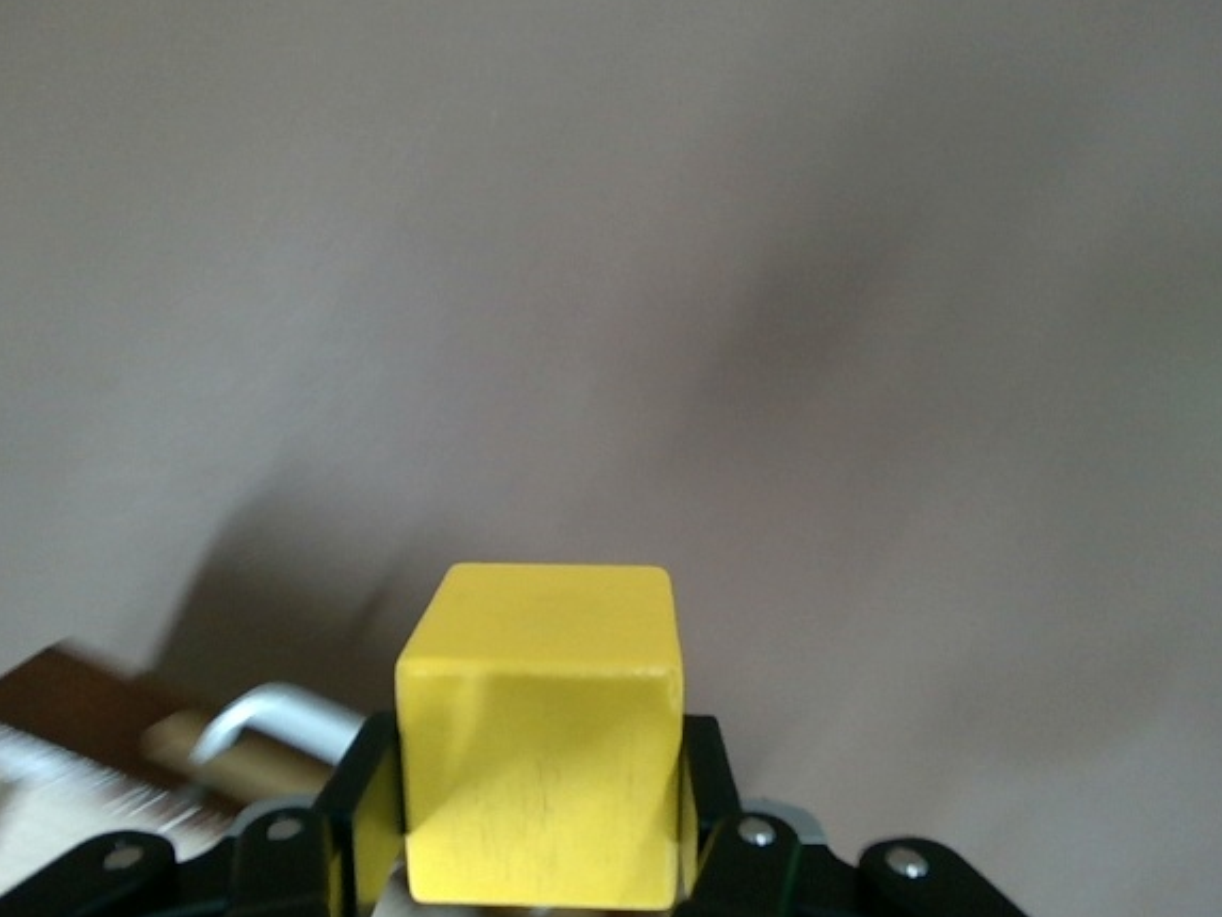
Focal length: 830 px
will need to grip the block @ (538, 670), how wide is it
About 48 millimetres.
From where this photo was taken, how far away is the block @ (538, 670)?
Looks like 138 millimetres.
